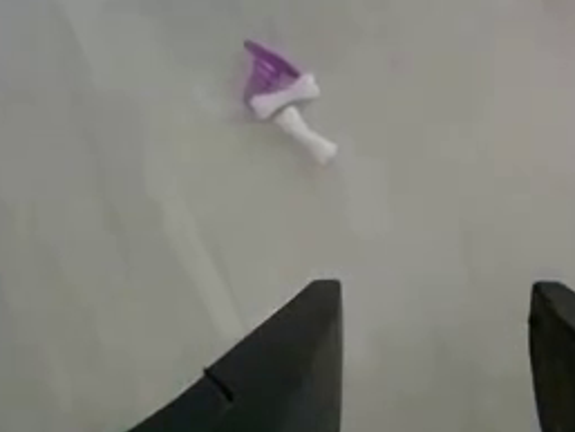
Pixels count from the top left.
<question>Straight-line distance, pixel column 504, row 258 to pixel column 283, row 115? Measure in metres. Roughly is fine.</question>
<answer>roughly 0.09 meters</answer>
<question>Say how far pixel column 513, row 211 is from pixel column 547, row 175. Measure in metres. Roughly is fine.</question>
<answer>Roughly 0.02 meters.</answer>
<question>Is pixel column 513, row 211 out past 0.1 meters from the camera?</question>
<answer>yep</answer>
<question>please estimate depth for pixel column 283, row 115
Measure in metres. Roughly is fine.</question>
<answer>Estimated at 0.27 meters.</answer>
